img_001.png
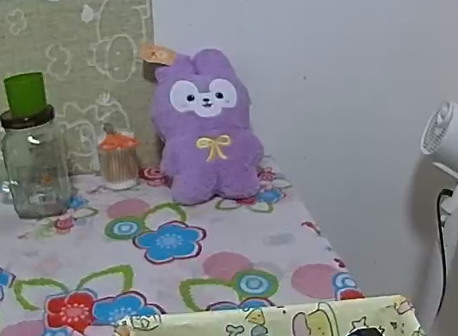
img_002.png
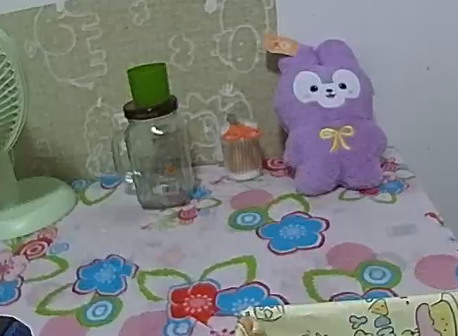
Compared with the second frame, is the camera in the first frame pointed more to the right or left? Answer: right
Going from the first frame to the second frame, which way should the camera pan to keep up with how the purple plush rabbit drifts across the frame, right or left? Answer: right
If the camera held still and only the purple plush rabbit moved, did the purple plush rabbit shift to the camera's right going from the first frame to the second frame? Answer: yes
